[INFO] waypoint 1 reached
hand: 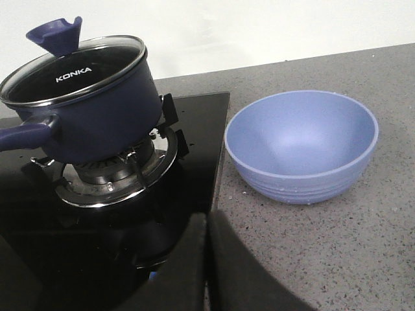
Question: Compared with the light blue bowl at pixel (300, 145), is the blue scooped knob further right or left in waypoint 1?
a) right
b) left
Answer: b)

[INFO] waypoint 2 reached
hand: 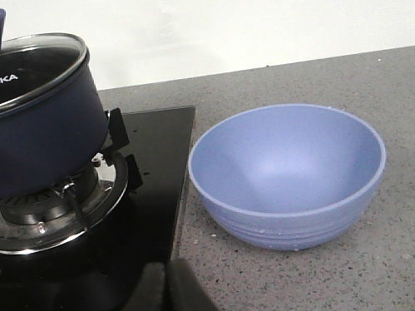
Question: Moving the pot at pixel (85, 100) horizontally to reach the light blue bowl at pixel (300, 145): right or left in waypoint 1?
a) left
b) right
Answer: b)

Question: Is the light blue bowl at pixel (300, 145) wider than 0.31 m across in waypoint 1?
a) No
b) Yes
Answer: a)

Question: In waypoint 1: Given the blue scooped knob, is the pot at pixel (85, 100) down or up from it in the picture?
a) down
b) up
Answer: a)

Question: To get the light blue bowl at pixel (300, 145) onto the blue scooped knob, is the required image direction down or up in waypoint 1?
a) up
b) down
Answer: a)

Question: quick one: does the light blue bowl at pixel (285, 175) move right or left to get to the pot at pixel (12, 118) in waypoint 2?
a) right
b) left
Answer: b)

